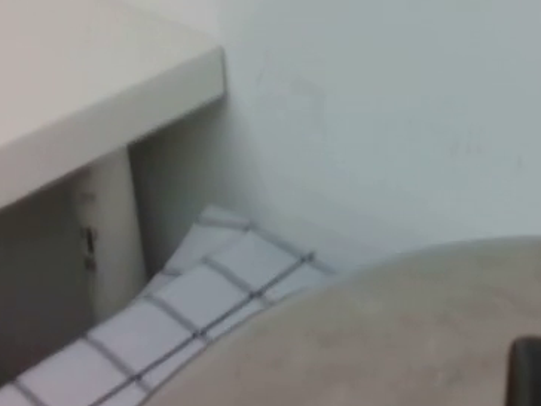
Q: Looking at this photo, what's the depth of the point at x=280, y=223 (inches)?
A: 22.6 inches
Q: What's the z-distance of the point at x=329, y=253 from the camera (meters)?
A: 0.528 meters
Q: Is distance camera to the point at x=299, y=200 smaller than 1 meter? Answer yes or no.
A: yes
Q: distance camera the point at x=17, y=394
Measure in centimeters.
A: 43.7 centimeters
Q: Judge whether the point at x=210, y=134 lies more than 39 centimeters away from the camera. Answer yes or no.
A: yes
